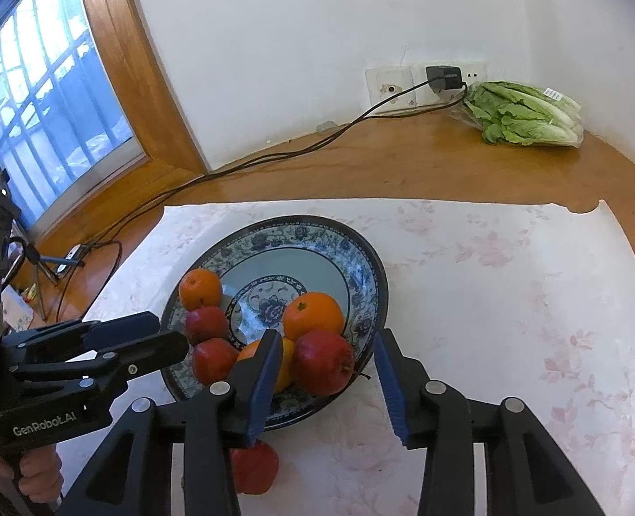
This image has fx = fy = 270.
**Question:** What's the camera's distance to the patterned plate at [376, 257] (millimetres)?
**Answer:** Approximately 178 millimetres.

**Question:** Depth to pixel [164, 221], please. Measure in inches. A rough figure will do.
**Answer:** Approximately 15 inches.

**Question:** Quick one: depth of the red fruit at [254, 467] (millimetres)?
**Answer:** Approximately 100 millimetres.

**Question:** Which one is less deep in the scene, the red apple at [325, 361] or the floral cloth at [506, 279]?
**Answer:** The red apple.

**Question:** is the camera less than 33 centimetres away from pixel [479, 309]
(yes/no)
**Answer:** Yes.

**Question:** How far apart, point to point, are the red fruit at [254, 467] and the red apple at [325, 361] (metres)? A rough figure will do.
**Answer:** Approximately 0.07 metres.

